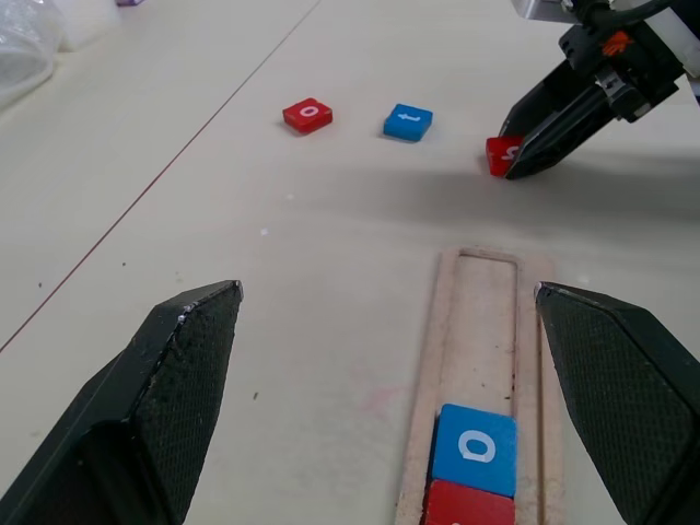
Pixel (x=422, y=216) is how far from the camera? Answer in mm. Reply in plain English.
Pixel (x=422, y=216) lies at roughly 256 mm from the camera.
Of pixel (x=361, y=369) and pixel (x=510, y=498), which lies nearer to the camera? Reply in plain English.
Between pixel (x=361, y=369) and pixel (x=510, y=498), the one more in the foreground is pixel (x=510, y=498).
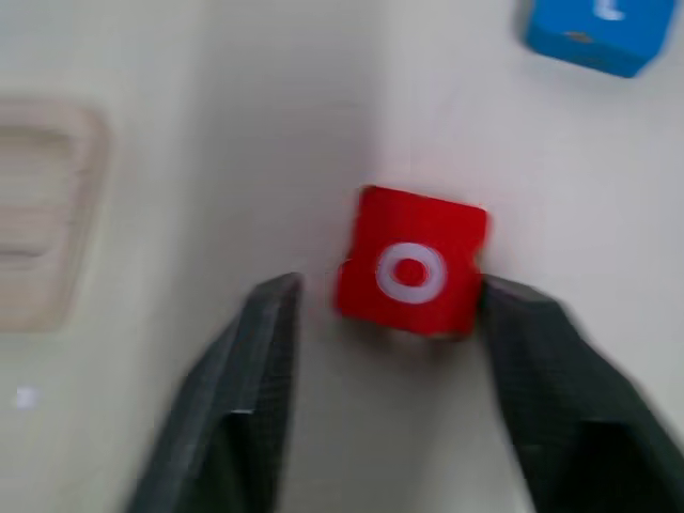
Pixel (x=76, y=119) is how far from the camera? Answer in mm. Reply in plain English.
Pixel (x=76, y=119) lies at roughly 112 mm from the camera.
